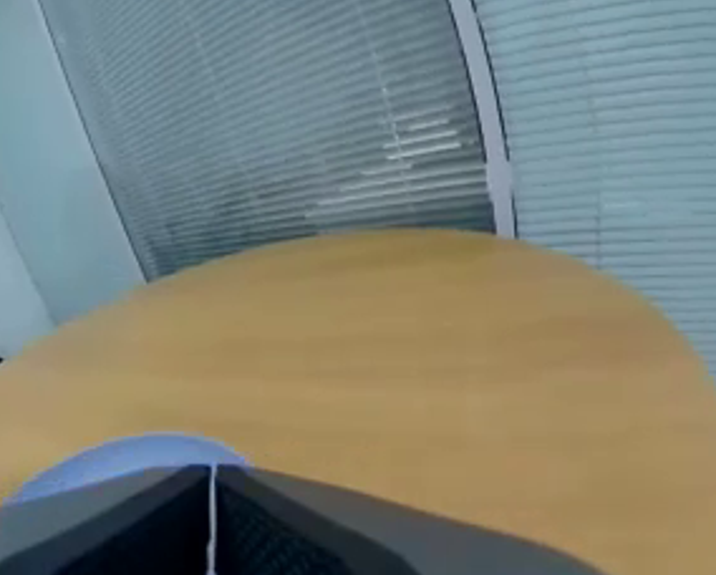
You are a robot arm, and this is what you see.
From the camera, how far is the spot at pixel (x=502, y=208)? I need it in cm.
Its depth is about 70.9 cm.

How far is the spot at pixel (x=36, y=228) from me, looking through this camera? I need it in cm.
133.2 cm or so.

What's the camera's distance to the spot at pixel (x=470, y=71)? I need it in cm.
Approximately 61.5 cm.

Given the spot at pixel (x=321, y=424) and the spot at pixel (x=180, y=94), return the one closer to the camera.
The spot at pixel (x=321, y=424).

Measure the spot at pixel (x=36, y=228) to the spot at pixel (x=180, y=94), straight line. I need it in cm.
Best guess: 118.6 cm.

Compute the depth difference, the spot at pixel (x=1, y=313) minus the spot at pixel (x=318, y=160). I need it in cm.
Around 67.6 cm deeper.

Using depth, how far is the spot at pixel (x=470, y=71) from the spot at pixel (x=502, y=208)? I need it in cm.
~23.9 cm

